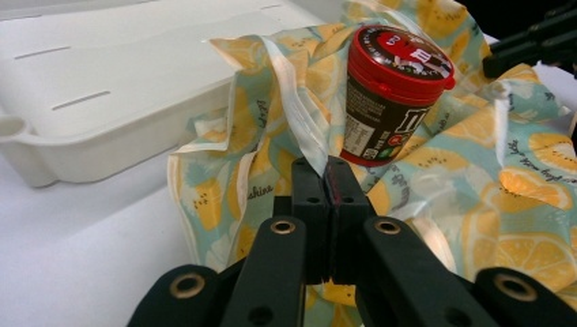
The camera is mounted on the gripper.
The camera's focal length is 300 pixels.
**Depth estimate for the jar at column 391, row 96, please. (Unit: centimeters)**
16.7 centimeters.

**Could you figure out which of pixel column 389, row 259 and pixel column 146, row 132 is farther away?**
Pixel column 146, row 132.

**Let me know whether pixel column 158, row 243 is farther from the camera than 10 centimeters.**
Yes.

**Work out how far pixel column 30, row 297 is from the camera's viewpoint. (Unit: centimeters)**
12.4 centimeters.

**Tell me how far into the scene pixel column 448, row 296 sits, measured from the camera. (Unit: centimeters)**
5.2 centimeters.

